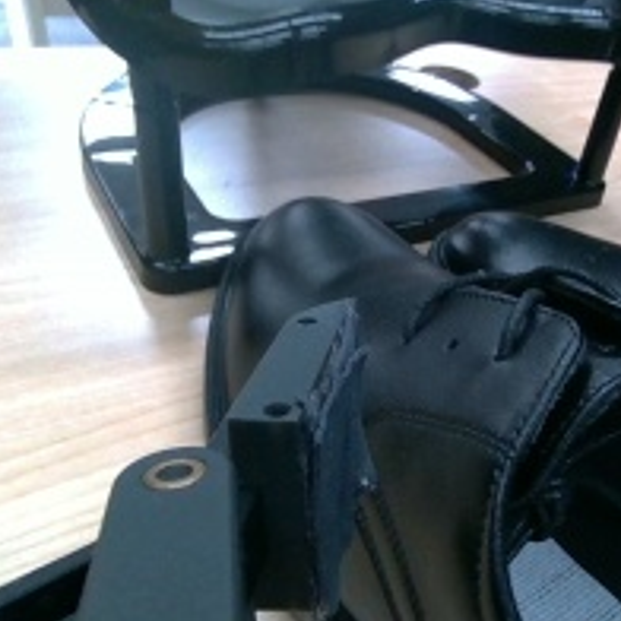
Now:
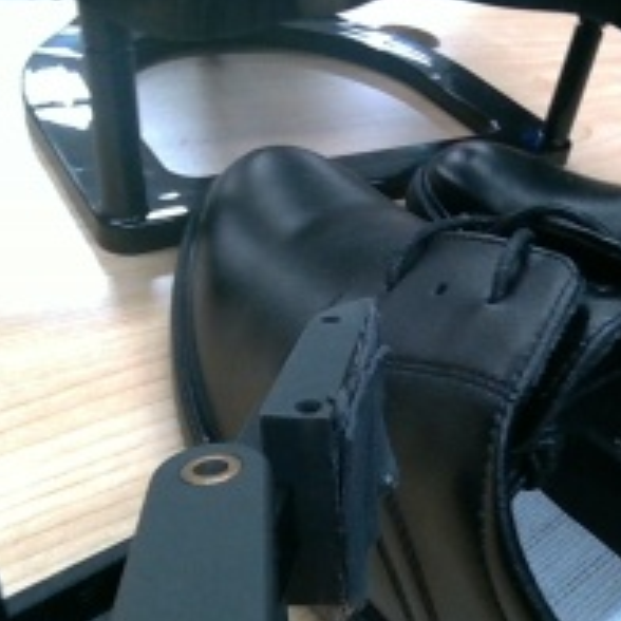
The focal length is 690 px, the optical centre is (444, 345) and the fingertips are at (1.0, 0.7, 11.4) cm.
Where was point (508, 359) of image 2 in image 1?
[510, 417]
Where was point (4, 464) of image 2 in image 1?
[45, 497]
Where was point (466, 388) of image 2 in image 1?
[470, 443]
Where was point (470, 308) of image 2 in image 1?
[478, 365]
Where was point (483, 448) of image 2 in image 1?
[482, 502]
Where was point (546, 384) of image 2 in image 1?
[545, 442]
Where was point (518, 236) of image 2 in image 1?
[527, 295]
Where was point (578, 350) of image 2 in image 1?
[576, 408]
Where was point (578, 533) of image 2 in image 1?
[587, 586]
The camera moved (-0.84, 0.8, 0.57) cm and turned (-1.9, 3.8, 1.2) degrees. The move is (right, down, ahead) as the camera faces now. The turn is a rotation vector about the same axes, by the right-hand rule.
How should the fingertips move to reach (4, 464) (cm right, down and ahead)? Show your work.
In image 1: (45, 497)
Lens distortion: small
Corrected for the turn = (45, 497) rotated by (1.9, -3.8, -1.2) degrees = (-12, 488)
Shift in y = 488 - 464 = 24 px
Pixels from centre = 488 - 345 = 143 px
Depth = (focal length * move down - pixels from centre * move ahead) / shift = (690 * 0.8 - 143 * 0.57) / 24 = (552 - 81.51) / 24 = 470.49 / 24 = 19.6 cm
Right of the camera = (x - centre x) * depth / focal length = (4 - 444) * 19.6 / 690 = -12.5 cm
Down from the camera = (y - centre y) * depth / focal length = (464 - 345) * 19.6 / 690 = 3.4 cm
Offset = (right, down, depth) - fingertips = (-12.5, 3.4, 19.6) - (1.0, 0.7, 11.4) = (-13.5, 2.7, 8.2) cm
Would closing now pinch that exact spot? no
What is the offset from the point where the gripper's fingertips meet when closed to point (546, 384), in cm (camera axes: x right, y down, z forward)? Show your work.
In image 1: (545, 442)
Lens distortion: small
Corrected for the turn = (545, 442) rotated by (1.9, -3.8, -1.2) degrees = (500, 416)
Shift in x = 500 - 546 = -46 px
Pixels from centre = 500 - 444 = 56 px
Depth = (focal length * move right - pixels from centre * move ahead) / shift = (690 * (-0.84) - 56 * 0.57) / (-46) = (-579.6 - 31.92) / (-46) = -611.52 / (-46) = 13.3 cm
Right of the camera = (x - centre x) * depth / focal length = (546 - 444) * 13.3 / 690 = 2.0 cm
Down from the camera = (y - centre y) * depth / focal length = (384 - 345) * 13.3 / 690 = 0.8 cm
Offset = (right, down, depth) - fingertips = (2.0, 0.8, 13.3) - (1.0, 0.7, 11.4) = (1.0, 0.1, 1.9) cm
Would closing now pinch that exact spot? no
